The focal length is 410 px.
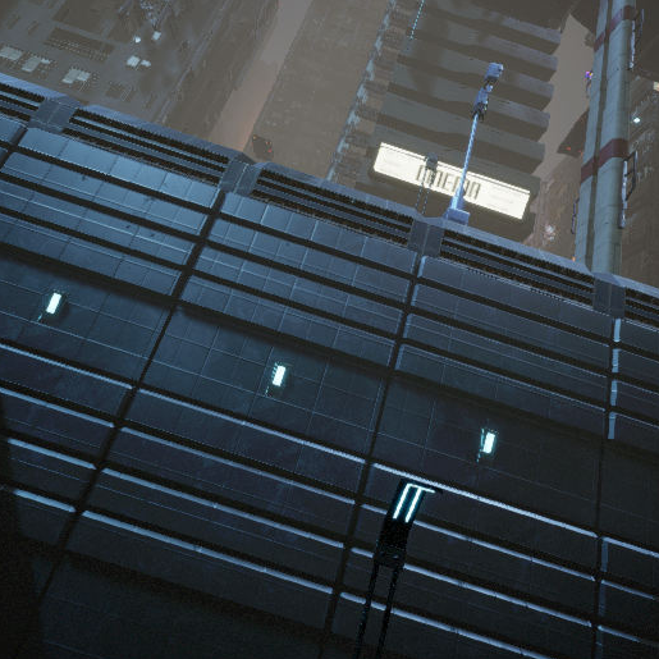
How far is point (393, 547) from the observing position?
531 cm

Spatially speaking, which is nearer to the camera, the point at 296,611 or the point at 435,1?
the point at 296,611

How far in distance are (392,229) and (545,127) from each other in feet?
81.1

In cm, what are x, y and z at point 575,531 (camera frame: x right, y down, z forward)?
(600, 492, 1025)

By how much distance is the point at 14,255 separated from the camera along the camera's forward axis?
10632mm

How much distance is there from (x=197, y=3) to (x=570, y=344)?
38.2 meters

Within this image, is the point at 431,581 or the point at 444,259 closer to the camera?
the point at 431,581

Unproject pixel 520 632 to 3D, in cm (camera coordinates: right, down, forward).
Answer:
(427, 679, 949)

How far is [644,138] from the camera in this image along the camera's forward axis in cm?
3539

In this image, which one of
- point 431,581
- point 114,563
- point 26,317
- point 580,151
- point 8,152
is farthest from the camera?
point 580,151

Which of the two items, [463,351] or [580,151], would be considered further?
[580,151]

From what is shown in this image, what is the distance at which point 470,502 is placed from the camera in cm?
1014

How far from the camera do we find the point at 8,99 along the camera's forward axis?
1230cm

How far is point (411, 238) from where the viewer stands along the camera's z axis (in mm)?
12510

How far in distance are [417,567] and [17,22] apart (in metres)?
43.0

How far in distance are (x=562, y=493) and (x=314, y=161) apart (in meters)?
56.8

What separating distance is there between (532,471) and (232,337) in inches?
336

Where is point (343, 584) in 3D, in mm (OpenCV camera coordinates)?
(308, 5674, 9363)

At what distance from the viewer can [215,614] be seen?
903 centimetres

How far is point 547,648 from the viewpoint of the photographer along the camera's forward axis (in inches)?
373

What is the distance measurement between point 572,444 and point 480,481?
283 cm

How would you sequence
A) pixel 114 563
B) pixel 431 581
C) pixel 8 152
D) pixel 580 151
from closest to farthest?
pixel 114 563
pixel 431 581
pixel 8 152
pixel 580 151

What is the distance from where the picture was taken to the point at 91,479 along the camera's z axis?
368 inches
